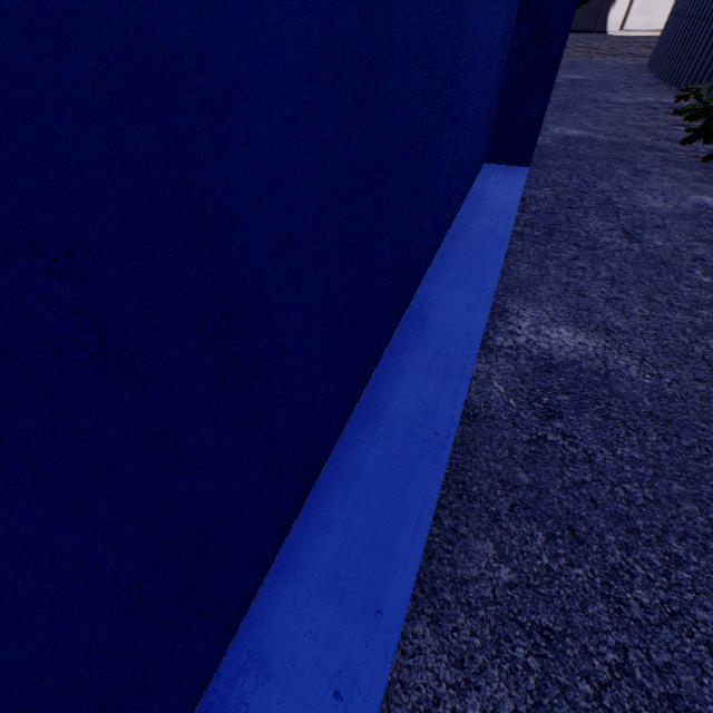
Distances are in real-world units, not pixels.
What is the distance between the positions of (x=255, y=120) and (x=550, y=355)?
2.01 m

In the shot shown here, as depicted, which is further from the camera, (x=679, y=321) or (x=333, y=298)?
(x=679, y=321)

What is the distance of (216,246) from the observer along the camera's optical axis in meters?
0.64

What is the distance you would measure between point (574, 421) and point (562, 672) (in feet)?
3.38

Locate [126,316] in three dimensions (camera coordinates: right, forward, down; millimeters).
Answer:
(-330, 511, -57)

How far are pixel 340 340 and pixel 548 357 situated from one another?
4.61ft

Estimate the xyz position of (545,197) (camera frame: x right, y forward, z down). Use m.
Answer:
(1.92, 3.63, -1.62)

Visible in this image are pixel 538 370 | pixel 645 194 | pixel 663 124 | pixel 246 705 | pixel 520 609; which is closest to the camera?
pixel 246 705

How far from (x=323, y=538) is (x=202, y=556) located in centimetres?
62

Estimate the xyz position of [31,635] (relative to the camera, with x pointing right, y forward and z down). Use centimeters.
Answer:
(-46, 51, 40)

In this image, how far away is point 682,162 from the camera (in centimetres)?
423

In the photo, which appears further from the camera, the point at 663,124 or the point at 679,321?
the point at 663,124

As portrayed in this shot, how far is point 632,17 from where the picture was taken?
46.8ft

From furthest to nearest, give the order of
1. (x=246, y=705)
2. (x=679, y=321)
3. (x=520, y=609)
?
1. (x=679, y=321)
2. (x=520, y=609)
3. (x=246, y=705)

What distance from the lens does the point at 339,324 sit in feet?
4.23

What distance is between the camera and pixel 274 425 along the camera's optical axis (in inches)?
40.6

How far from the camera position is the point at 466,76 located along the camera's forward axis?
2100 mm

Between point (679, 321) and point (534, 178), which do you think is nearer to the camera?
point (679, 321)

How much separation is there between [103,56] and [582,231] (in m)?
3.63

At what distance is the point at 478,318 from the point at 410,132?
3.96 feet

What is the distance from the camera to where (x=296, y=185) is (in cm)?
81

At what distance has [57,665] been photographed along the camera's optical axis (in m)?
0.56

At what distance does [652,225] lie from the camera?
10.4ft
